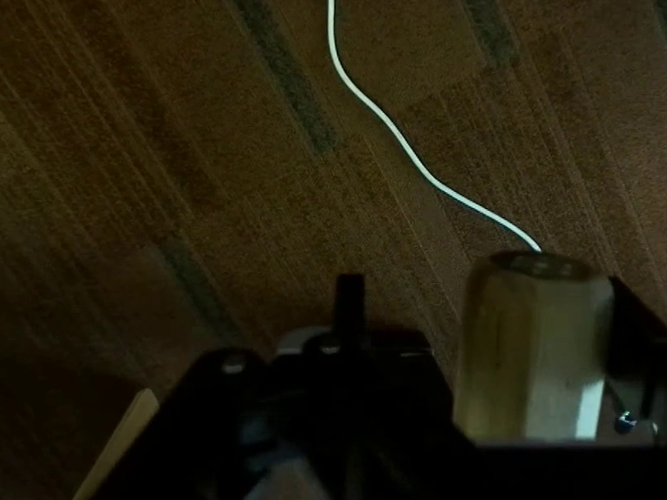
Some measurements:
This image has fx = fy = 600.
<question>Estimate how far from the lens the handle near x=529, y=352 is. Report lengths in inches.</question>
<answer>5.6</answer>
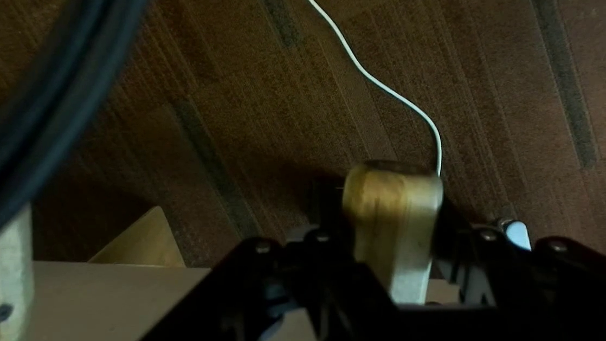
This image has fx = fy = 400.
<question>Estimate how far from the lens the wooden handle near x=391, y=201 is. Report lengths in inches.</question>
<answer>5.3</answer>
